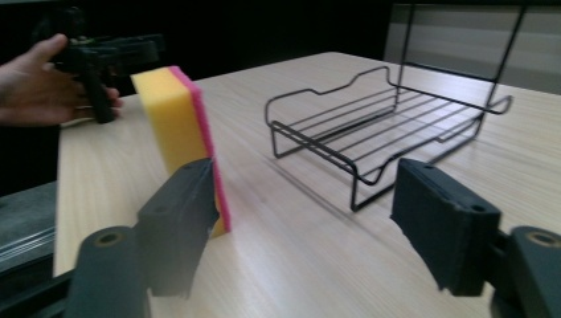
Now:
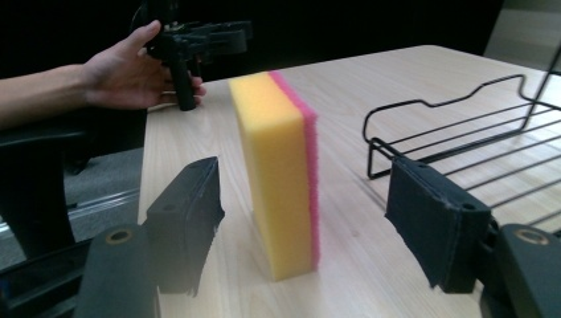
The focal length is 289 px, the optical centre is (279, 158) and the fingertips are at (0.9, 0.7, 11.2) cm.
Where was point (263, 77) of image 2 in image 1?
[162, 70]
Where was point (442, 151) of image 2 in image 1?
[331, 129]
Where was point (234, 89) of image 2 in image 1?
[137, 81]
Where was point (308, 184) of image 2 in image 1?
[206, 150]
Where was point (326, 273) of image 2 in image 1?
[238, 231]
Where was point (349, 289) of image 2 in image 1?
[258, 239]
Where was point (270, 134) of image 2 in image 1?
[165, 107]
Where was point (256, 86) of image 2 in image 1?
[154, 77]
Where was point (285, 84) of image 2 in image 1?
[179, 73]
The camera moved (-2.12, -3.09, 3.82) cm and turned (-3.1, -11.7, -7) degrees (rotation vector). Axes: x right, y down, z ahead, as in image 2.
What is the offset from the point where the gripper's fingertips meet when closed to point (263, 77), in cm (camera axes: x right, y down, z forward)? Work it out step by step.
In image 1: (162, 70)
Lens distortion: small
With the camera's turn undone = (162, 70) rotated by (3.1, 11.7, 7) degrees = (236, 48)
Shift in y = 48 - 77 = -29 px
Pixels from centre = 48 - 158 = -110 px
Depth = (focal length * move down - pixels from centre * move ahead) / shift = (289 * (-3.09) - (-110) * 3.82) / (-29) = (-893.01 - (-420.2)) / (-29) = -472.81 / (-29) = 16.3 cm
Right of the camera = (x - centre x) * depth / focal length = (263 - 279) * 16.3 / 289 = -0.9 cm
Down from the camera = (y - centre y) * depth / focal length = (77 - 158) * 16.3 / 289 = -4.6 cm
From the fingertips = (right, down, depth) - fingertips = (-0.9, -4.6, 16.3) - (0.9, 0.7, 11.2) = (-1.8, -5.3, 5.1) cm
Would the fingertips close on that exact spot? no
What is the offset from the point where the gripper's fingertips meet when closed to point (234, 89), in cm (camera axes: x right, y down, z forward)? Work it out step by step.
In image 1: (137, 81)
Lens distortion: small
With the camera's turn undone = (137, 81) rotated by (3.1, 11.7, 7) degrees = (213, 58)
Shift in y = 58 - 89 = -31 px
Pixels from centre = 58 - 158 = -100 px
Depth = (focal length * move down - pixels from centre * move ahead) / shift = (289 * (-3.09) - (-100) * 3.82) / (-31) = (-893.01 - (-382)) / (-31) = -511.01 / (-31) = 16.5 cm
Right of the camera = (x - centre x) * depth / focal length = (234 - 279) * 16.5 / 289 = -2.6 cm
Down from the camera = (y - centre y) * depth / focal length = (89 - 158) * 16.5 / 289 = -3.9 cm
From the fingertips = (right, down, depth) - fingertips = (-2.6, -3.9, 16.5) - (0.9, 0.7, 11.2) = (-3.5, -4.6, 5.3) cm
Would the fingertips close on that exact spot? no
